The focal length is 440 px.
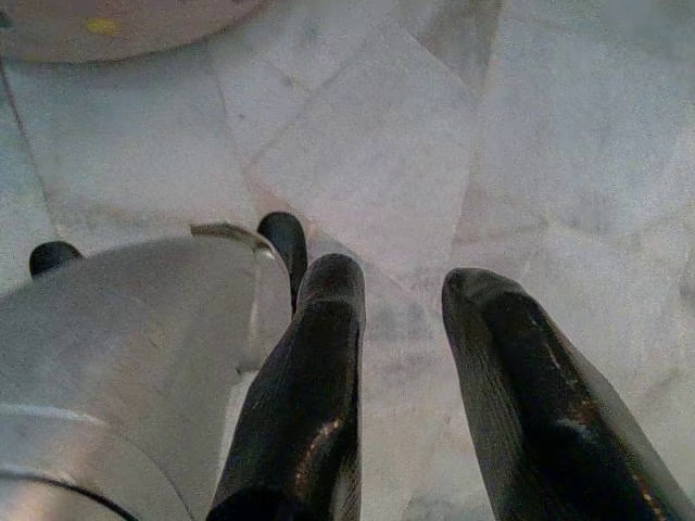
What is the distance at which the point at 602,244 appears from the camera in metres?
0.67

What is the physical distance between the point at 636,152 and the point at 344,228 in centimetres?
44.7

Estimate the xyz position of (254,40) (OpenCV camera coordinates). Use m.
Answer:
(-0.123, -0.281, 0.573)

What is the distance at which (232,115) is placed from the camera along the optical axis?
0.59 m

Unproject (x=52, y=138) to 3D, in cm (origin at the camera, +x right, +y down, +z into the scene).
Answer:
(-38.2, -15.1, 56.4)

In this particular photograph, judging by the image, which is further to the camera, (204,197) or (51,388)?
(204,197)

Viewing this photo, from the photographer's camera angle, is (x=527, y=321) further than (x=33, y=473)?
No

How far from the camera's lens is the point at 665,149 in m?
0.65

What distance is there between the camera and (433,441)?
669mm

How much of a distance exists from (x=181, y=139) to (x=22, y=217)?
0.23m

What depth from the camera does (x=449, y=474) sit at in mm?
678

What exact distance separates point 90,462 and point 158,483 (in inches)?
0.67

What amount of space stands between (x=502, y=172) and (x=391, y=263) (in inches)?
8.22

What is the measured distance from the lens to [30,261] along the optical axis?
1.902 ft

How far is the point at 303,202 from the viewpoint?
2.018 ft

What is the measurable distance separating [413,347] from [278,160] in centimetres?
33.3

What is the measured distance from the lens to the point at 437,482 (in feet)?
2.22

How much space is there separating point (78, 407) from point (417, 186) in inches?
22.16

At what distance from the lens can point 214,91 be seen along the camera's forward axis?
1.873 feet

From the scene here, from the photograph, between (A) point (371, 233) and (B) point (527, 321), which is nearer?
(B) point (527, 321)

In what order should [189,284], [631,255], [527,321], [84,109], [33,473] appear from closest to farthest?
[527,321] → [33,473] → [189,284] → [84,109] → [631,255]

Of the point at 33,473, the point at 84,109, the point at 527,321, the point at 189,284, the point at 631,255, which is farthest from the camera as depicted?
the point at 631,255

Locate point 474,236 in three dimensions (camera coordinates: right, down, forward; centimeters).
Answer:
(18.1, -2.8, 63.7)
